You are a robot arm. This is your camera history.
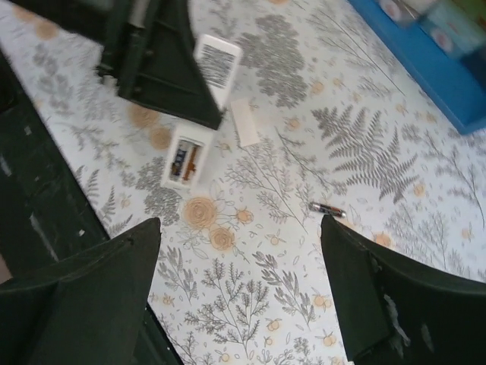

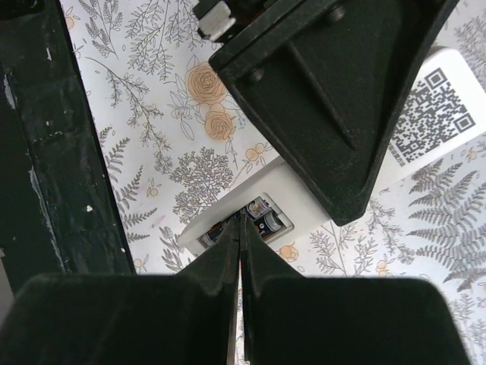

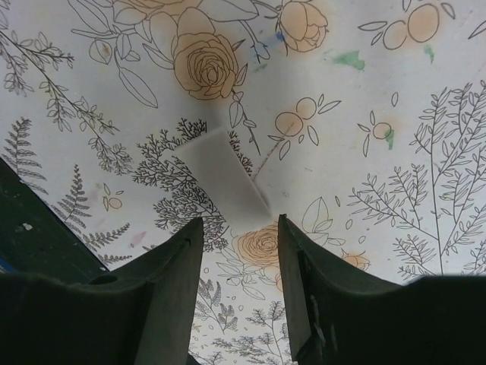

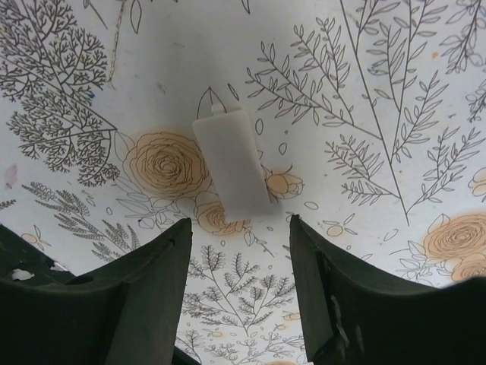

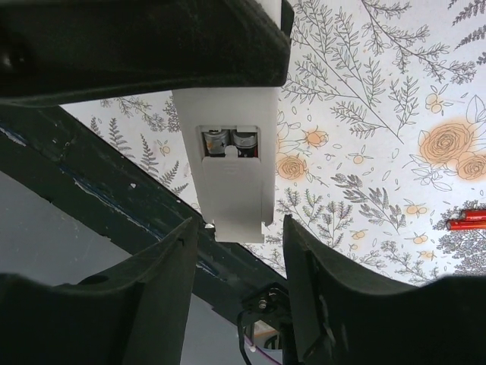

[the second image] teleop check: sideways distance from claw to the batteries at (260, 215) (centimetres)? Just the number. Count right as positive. 1.0
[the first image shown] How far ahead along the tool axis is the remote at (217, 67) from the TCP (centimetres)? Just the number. 14.4
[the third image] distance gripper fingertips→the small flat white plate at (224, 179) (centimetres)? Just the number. 2.4
